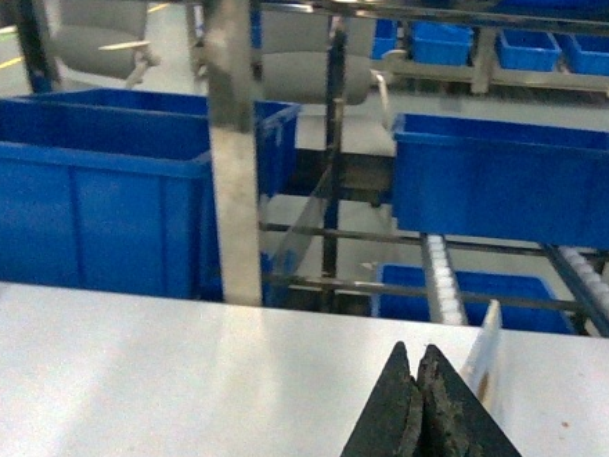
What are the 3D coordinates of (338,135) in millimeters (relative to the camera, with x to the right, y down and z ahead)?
(73, -192, 1154)

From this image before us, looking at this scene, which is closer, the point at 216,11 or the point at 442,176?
the point at 216,11

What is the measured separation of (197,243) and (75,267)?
0.460 ft

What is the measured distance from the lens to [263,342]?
20.31 inches

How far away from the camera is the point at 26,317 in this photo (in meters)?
0.552

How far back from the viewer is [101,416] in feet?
1.479

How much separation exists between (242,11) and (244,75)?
0.157 feet

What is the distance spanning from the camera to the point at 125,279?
0.643m

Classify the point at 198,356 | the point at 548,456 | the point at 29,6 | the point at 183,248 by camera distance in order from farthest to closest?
1. the point at 29,6
2. the point at 183,248
3. the point at 198,356
4. the point at 548,456

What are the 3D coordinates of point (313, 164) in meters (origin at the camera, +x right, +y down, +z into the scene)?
(0.023, -0.137, 1.206)

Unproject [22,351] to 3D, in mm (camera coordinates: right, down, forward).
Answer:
(-245, 108, 518)

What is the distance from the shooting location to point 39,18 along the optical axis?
1163 mm

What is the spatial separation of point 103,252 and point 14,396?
0.648ft

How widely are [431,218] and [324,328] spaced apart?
44.3cm

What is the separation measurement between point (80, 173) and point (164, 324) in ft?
0.622

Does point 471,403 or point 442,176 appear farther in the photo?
point 442,176

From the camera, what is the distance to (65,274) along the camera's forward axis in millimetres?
656

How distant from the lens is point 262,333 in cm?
52.6

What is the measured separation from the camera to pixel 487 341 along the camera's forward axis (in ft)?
0.959

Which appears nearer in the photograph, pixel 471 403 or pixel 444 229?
pixel 471 403

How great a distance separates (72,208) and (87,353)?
0.593 feet

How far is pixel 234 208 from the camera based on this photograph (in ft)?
1.671

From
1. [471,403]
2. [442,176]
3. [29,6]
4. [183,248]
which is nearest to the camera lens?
[471,403]
